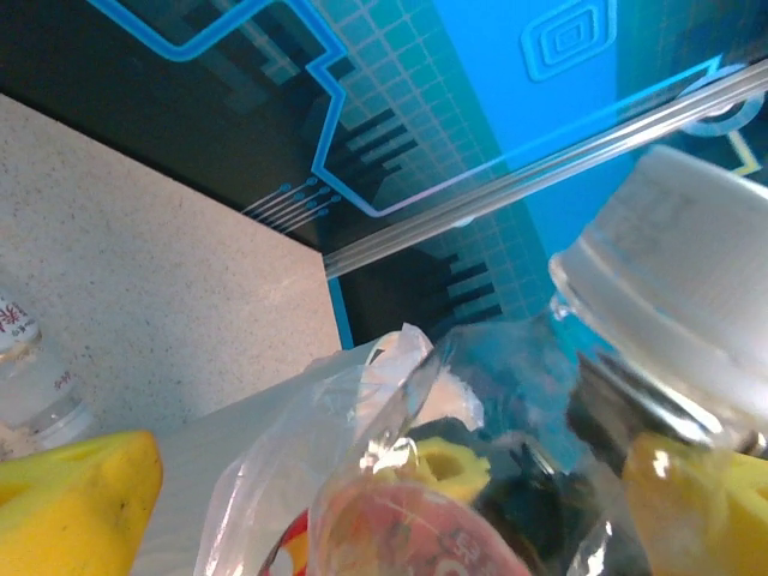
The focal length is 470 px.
The off-center distance of the bottle @ (x=43, y=408) from the gripper centerline is 25.5 centimetres to the left.
To be level with the bottle @ (x=43, y=408), the gripper must still advance 19.0 centimetres.
